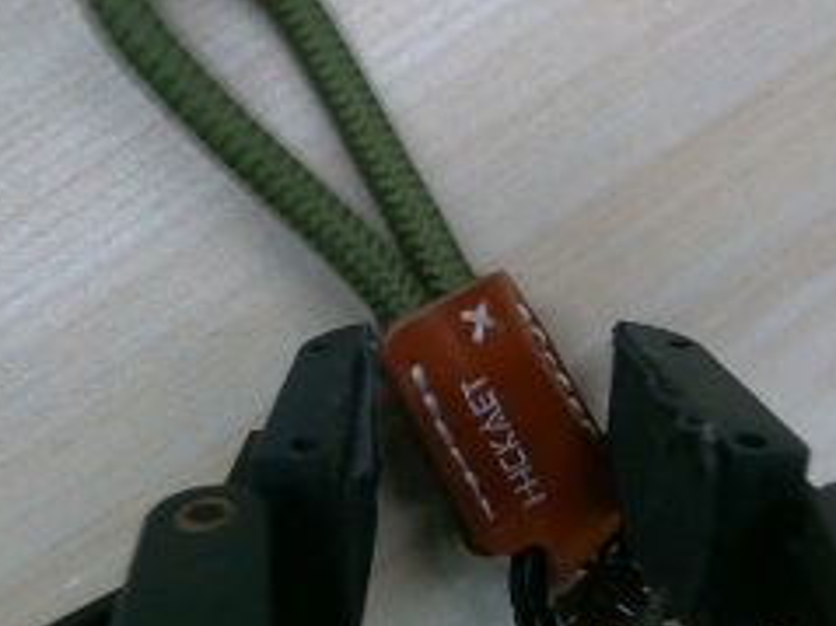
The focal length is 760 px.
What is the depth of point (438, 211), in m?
0.106
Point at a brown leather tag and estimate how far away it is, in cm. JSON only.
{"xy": [480, 379], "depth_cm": 9.9}
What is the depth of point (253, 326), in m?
0.107
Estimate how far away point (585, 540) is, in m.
0.091
